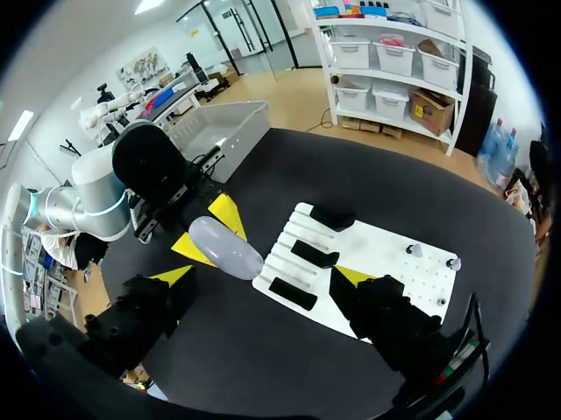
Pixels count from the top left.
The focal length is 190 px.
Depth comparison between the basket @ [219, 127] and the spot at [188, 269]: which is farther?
the basket @ [219, 127]
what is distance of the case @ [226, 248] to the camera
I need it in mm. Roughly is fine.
106 millimeters
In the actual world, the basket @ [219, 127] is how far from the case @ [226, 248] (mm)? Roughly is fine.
585 millimeters
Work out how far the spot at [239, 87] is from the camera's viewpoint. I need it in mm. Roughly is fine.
2988 millimeters
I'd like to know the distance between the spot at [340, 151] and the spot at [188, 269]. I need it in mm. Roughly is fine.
357 millimeters
